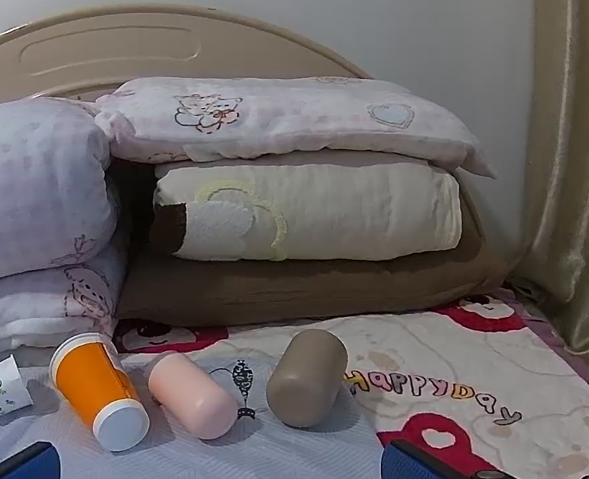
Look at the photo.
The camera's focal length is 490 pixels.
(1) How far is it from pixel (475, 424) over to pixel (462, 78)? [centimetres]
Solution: That's roughly 94.4 centimetres.
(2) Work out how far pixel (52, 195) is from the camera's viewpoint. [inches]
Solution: 21.8 inches from the camera.
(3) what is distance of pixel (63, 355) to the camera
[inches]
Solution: Roughly 20.3 inches from the viewpoint.
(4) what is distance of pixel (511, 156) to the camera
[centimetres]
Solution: I'd say 131.5 centimetres.
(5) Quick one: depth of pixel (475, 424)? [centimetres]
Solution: Pixel (475, 424) sits about 57.1 centimetres away.
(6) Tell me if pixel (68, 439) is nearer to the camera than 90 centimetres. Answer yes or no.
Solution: Yes
